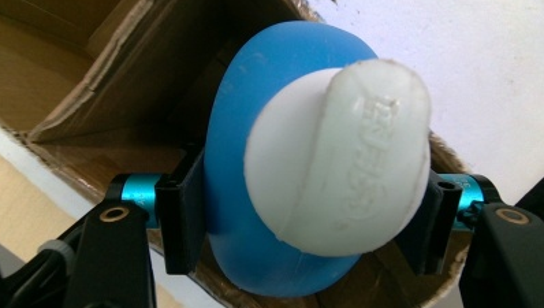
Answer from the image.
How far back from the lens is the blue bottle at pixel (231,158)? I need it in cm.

8 cm

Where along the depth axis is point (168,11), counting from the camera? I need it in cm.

11 cm

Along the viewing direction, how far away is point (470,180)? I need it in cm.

9 cm

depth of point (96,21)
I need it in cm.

24 cm

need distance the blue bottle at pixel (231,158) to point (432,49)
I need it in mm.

251 mm

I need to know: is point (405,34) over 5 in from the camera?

yes

